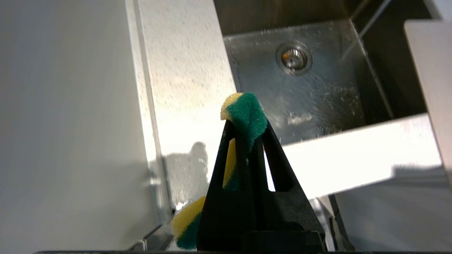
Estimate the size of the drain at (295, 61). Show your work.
Real size ≈ 11.9 cm
Edge pixels: (286, 42), (301, 74)
Size in the image = √((301 − 286)² + (74 − 42)²) = 35 px
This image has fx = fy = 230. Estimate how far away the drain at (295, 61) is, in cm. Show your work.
Depth = focal length × real size / size in the image = 230 × 11.9 / 35 = 78.2 cm
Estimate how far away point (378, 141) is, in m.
0.44
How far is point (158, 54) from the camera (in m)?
0.45
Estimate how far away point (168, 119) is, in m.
0.42
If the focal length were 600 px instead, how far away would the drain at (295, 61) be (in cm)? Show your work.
Depth = focal length × real size / size in the image = 600 × 11.9 / 35 = 204.0 cm
